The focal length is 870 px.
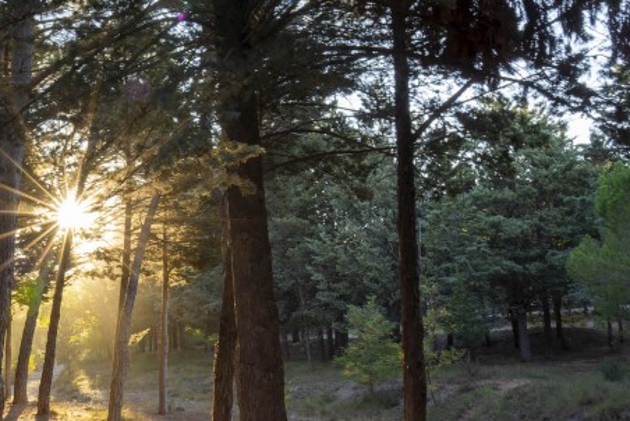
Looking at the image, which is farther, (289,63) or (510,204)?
(510,204)

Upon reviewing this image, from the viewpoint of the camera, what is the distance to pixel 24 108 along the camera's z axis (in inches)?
302

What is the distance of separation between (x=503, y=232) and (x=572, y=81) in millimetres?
32293

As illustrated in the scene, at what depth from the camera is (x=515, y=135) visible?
1154 centimetres

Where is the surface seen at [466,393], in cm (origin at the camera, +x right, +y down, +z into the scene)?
(469, 586, 3109)

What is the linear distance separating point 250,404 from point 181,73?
10.1 ft

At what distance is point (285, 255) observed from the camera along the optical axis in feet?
156

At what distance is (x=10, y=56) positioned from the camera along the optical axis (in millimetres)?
13742

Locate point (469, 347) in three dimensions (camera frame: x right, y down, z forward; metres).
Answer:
(7.52, 6.84, 48.48)

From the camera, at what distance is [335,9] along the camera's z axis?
10.1 metres

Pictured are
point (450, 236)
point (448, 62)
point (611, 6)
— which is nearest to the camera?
point (611, 6)

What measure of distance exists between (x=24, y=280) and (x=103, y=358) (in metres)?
38.6

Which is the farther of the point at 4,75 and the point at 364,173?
the point at 364,173

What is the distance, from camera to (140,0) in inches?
327

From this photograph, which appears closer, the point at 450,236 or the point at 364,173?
the point at 364,173

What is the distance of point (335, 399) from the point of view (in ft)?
118

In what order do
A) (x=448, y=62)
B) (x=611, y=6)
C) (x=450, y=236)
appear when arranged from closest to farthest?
(x=611, y=6) → (x=448, y=62) → (x=450, y=236)

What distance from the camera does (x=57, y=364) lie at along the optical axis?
7006 centimetres

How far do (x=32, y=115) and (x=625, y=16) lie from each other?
5.14 meters

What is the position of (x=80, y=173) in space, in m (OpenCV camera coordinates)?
(-2.58, -0.39, 9.37)

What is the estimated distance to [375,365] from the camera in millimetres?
30724

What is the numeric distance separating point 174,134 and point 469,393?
25.8m

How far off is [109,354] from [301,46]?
56376mm
